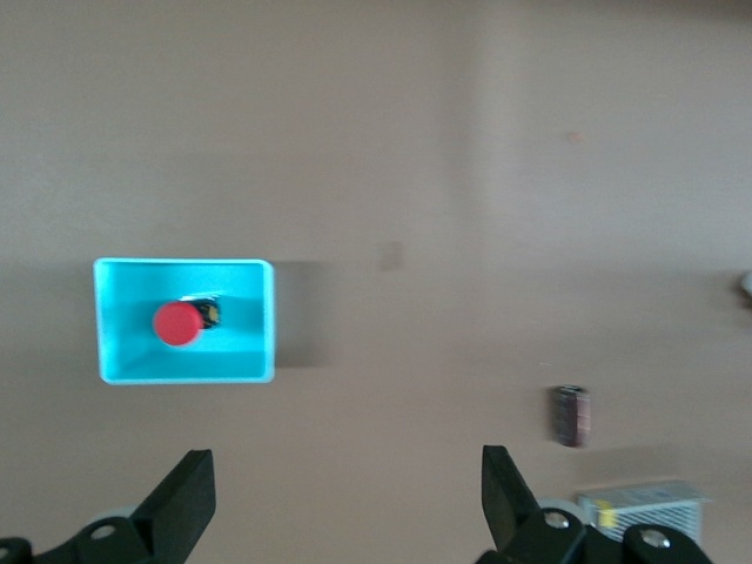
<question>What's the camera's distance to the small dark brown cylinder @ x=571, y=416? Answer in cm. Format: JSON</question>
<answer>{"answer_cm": 48.7}</answer>
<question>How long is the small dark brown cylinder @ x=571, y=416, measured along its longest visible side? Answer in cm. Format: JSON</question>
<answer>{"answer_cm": 6.6}</answer>
